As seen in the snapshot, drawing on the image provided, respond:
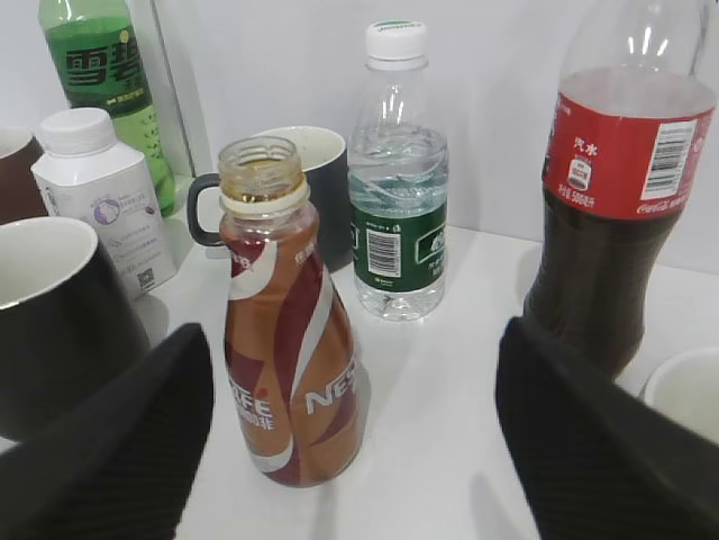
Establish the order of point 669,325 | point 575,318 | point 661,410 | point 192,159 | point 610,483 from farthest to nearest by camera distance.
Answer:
point 192,159 → point 669,325 → point 575,318 → point 661,410 → point 610,483

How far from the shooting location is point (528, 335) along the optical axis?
0.107 metres

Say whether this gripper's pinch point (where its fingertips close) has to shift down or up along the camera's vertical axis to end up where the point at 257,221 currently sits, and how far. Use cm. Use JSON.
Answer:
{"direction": "up", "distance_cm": 3.5}

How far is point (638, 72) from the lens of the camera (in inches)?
8.41

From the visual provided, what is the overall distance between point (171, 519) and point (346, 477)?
6.66 inches

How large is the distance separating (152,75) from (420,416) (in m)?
0.370

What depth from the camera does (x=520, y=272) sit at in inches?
14.89

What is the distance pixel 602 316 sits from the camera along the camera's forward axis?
26.6cm

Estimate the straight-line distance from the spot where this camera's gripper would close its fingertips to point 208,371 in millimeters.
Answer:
32

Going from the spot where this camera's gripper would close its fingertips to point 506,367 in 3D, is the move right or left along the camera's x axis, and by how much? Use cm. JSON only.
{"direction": "right", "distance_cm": 3.1}

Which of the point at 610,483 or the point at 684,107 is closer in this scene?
the point at 610,483

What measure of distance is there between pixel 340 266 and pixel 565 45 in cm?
20.0

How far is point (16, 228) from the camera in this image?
297mm

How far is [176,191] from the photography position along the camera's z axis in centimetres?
50.7

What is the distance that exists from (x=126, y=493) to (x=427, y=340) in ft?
0.845

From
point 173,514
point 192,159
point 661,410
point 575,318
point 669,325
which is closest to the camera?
point 173,514

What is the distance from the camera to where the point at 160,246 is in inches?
14.88

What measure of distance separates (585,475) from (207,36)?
43.7cm

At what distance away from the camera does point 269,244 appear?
0.192 meters

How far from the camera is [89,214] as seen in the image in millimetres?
331

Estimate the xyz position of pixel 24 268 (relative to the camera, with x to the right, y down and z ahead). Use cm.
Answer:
(-18.4, 1.0, 30.3)

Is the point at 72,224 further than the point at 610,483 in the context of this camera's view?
Yes

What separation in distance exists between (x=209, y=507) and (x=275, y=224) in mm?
142

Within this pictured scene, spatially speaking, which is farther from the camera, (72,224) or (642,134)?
(72,224)

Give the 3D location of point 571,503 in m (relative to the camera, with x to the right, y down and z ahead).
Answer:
(0.033, 0.039, 0.086)

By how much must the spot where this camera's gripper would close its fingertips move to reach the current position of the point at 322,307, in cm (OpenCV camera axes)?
(-1.4, -0.3, 9.2)

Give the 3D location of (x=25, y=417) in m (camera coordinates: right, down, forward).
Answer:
(-0.162, 0.081, 0.267)
